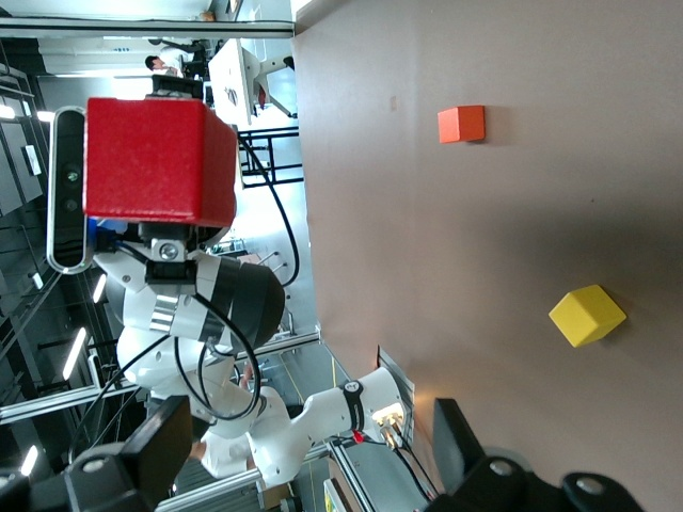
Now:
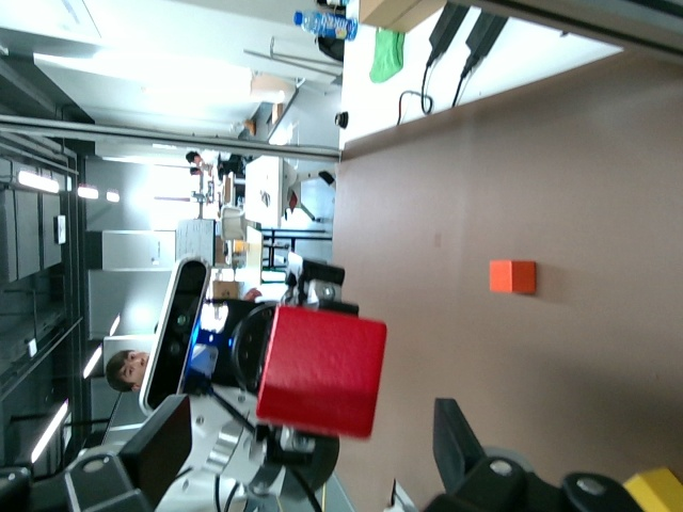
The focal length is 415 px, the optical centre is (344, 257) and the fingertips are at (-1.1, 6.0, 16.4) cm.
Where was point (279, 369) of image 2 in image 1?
[98, 163]
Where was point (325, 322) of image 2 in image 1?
[137, 107]
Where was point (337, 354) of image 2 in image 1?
[153, 139]
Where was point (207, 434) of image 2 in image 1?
[137, 291]
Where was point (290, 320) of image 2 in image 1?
[102, 110]
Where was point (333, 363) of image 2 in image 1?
[150, 148]
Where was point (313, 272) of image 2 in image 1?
[164, 84]
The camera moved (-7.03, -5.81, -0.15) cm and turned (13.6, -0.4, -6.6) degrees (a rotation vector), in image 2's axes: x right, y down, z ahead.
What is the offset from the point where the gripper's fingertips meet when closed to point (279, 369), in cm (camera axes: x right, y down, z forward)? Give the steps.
In image 1: (98, 163)
Lens distortion: small
With the camera's turn undone = (98, 163) rotated by (-13.6, 0.4, 6.6) degrees = (116, 237)
Parallax in x = 116 − 279 = -163 px
Pixels from centre = 116 − 344 = -228 px
Depth = (focal length × move right − pixels from centre × move ahead) ÷ parallax = (415 × (-7.03) − (-228) × (-0.15)) ÷ (-163) = (-2917.45 − 34.2) ÷ (-163) = -2951.65 ÷ (-163) = 18.1 cm
Right of the camera = (x − centre x) × depth ÷ focal length = (279 − 344) × 18.1 ÷ 415 = -2.8 cm
Down from the camera = (y − centre y) × depth ÷ focal length = (369 − 257) × 18.1 ÷ 415 = 4.9 cm
Offset = (right, down, depth) − fingertips = (-2.8, 4.9, 18.1) − (-1.1, 6.0, 16.4) = (-1.7, -1.1, 1.7) cm
Between the fingers? no
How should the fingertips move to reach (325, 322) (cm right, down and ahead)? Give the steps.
In image 1: (137, 107)
Lens distortion: small
With the camera's turn undone = (137, 107) rotated by (-13.6, 0.4, 6.6) degrees = (165, 191)
Parallax in x = 165 − 325 = -160 px
Pixels from centre = 165 − 344 = -179 px
Depth = (focal length × move right − pixels from centre × move ahead) ÷ parallax = (415 × (-7.03) − (-179) × (-0.15)) ÷ (-160) = (-2917.45 − 26.85) ÷ (-160) = -2944.3 ÷ (-160) = 18.4 cm
Right of the camera = (x − centre x) × depth ÷ focal length = (325 − 344) × 18.4 ÷ 415 = -0.8 cm
Down from the camera = (y − centre y) × depth ÷ focal length = (322 − 257) × 18.4 ÷ 415 = 2.9 cm
Offset = (right, down, depth) − fingertips = (-0.8, 2.9, 18.4) − (-1.1, 6.0, 16.4) = (0.3, -3.1, 2.0) cm
Between the fingers? no
